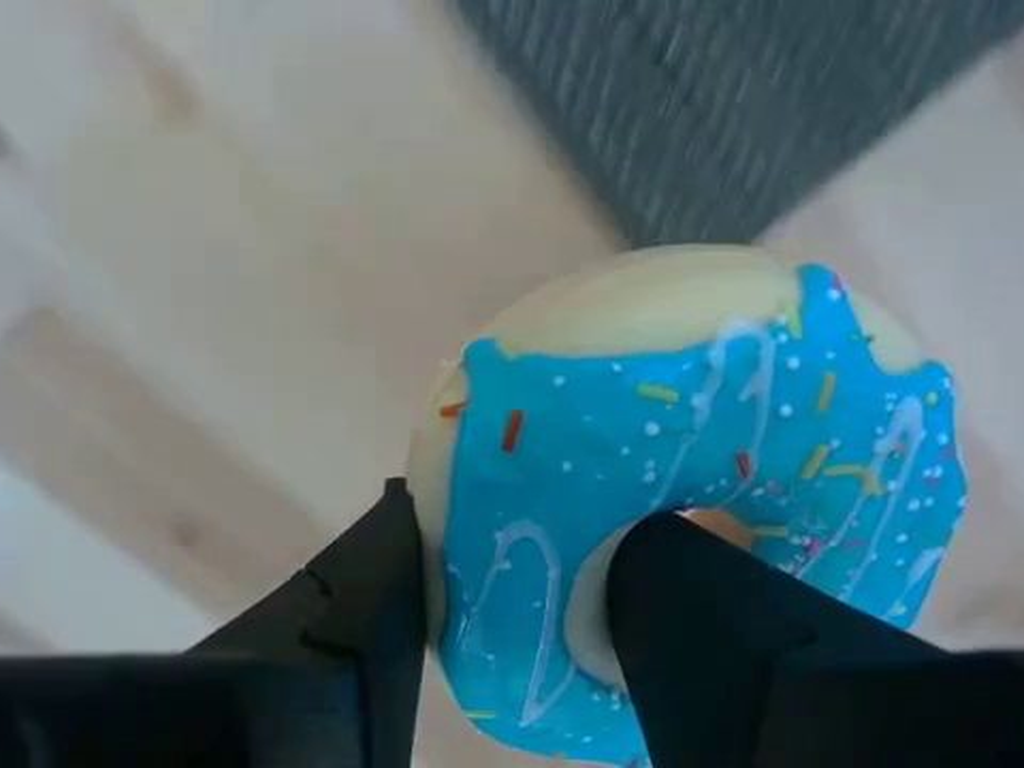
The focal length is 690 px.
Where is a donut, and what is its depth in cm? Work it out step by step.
Position in the image: (692, 380)
Edge pixels: (428, 605), (923, 358)
Span in the image = sqrt((923 - 428)^2 + (605 - 358)^2) = 553 px
Actual span ≈ 6.6 cm
Distance from the camera = focal length * actual span / span in the image = 690 * 6.6 / 553 = 8.2 cm
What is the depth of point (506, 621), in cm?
8.3
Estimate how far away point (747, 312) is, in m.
0.08
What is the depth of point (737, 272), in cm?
8.0
